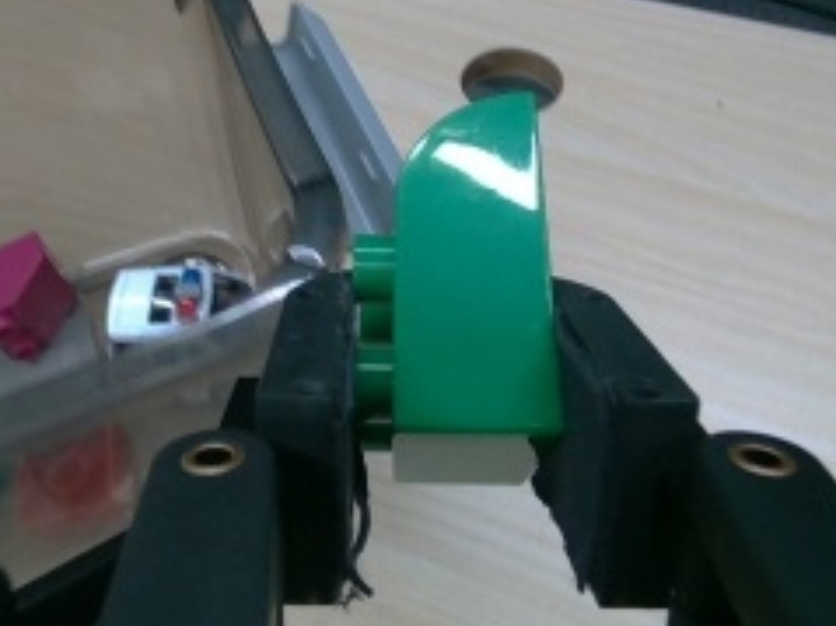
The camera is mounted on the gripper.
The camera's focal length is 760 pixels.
The side of the image the small white toy car must move toward to reach the magenta block located at (15, 292) is the left.
Seen from the camera, the offset of the small white toy car located at (169, 299) from the green toy block located at (473, 278) is 8 cm left, 1 cm down and 17 cm forward.
the magenta block located at (15, 292) is the destination; in depth from the camera, the green toy block located at (473, 278) goes farther
